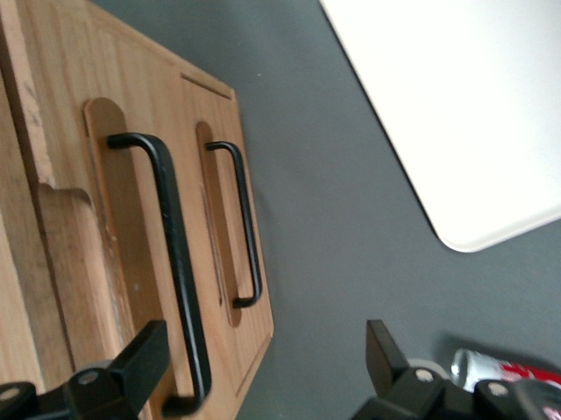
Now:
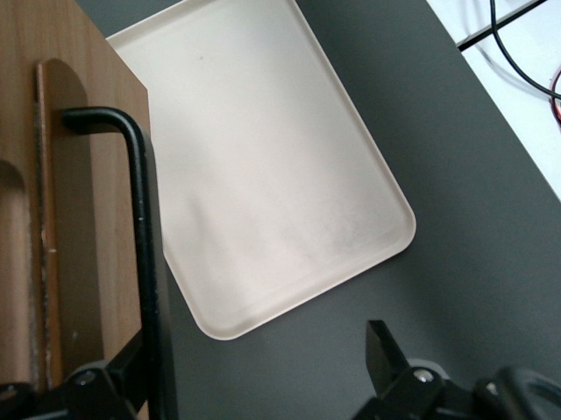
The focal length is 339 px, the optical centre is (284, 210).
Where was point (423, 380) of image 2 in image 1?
on the gripper
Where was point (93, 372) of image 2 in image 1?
on the gripper
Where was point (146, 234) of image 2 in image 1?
moved
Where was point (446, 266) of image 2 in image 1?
out of view
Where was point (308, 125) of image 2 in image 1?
out of view
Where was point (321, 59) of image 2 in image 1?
out of view
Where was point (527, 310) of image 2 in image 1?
out of view
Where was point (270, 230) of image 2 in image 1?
[516, 151]
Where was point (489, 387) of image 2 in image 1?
on the gripper
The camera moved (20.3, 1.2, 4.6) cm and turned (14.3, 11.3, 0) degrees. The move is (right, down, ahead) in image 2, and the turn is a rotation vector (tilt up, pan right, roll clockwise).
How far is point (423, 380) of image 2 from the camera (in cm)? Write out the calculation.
Same point in image 1: it moves with the camera, so can't triangulate
Depth ~ 9.2 cm
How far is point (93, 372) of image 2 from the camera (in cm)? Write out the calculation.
Same point in image 1: it moves with the camera, so can't triangulate
Depth ~ 9.8 cm
